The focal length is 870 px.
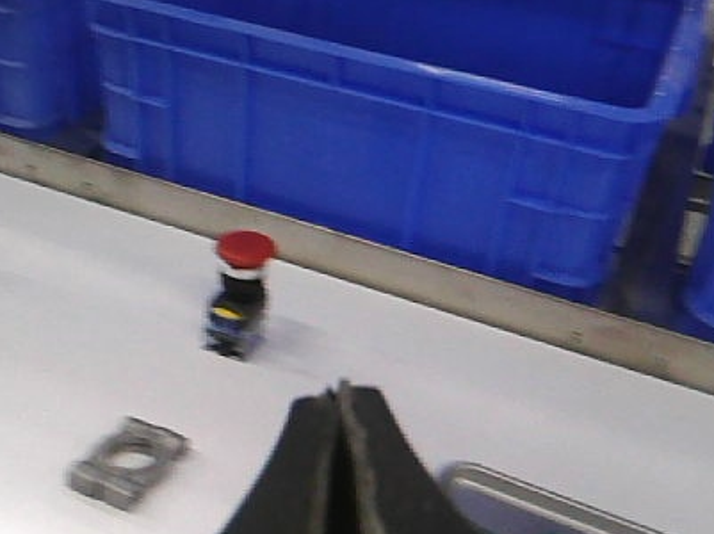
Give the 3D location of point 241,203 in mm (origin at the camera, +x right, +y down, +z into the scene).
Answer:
(-89, -49, 670)

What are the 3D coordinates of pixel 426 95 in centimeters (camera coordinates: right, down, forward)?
(4.5, -11.1, 56.4)

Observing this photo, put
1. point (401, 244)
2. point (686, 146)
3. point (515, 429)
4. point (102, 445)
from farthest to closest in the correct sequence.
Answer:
1. point (686, 146)
2. point (401, 244)
3. point (515, 429)
4. point (102, 445)

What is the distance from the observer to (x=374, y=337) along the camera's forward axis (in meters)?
0.602

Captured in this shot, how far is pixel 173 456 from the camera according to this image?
1.539ft

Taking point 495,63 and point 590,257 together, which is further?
point 495,63

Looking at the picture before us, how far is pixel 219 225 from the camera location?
68.3 cm

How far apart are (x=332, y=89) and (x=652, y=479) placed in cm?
31.1

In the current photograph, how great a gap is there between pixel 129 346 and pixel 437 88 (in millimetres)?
256

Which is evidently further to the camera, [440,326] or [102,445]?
[440,326]

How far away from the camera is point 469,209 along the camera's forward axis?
1.986 ft

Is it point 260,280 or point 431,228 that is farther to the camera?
point 431,228

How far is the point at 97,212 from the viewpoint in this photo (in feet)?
2.292

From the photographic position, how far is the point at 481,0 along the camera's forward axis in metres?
0.816

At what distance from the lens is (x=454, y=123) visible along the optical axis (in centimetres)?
56.9

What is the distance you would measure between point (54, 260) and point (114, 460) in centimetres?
21.5

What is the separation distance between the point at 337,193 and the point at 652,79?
34.3cm

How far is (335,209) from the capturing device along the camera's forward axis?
0.649m

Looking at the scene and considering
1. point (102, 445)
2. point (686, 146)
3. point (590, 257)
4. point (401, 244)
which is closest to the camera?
point (102, 445)

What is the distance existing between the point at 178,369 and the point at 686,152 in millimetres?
506

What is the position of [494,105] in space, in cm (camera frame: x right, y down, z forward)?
(8.6, -10.1, 55.1)

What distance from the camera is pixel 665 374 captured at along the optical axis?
60.7 centimetres

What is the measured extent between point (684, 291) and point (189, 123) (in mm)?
376
